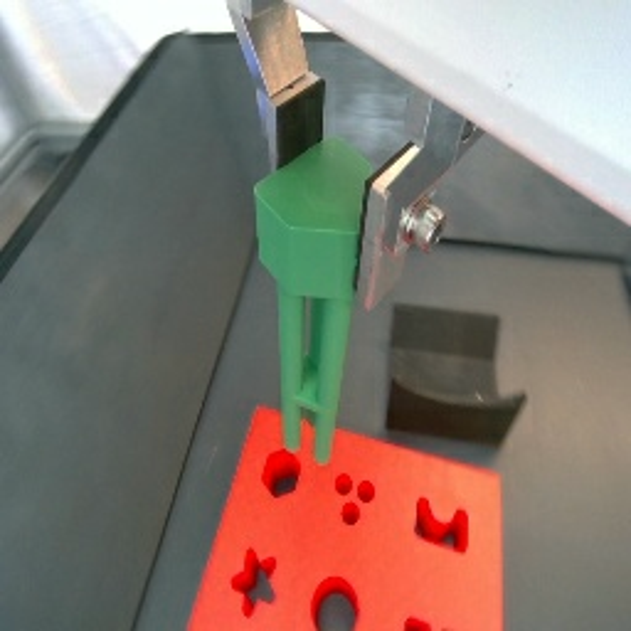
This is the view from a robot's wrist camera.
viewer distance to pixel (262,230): 14.3 cm.
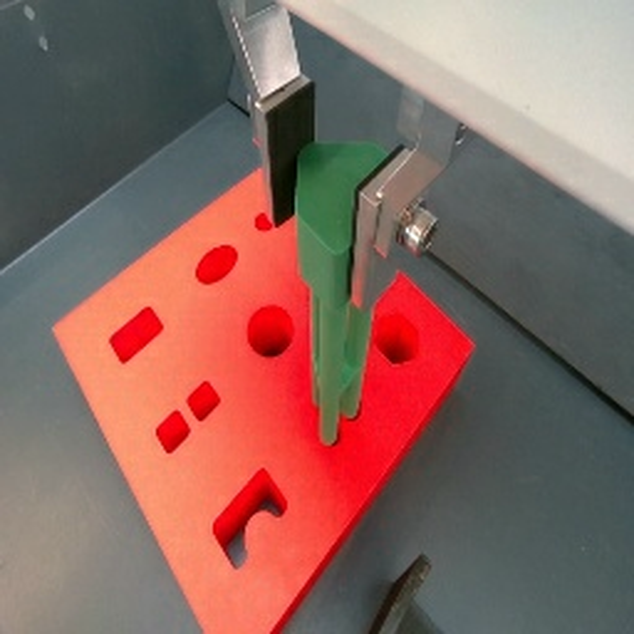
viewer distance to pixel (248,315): 29.8 cm.
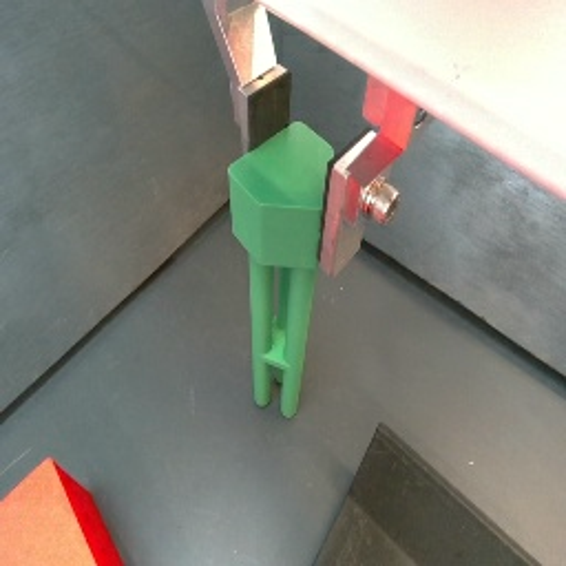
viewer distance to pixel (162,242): 30.7 cm.
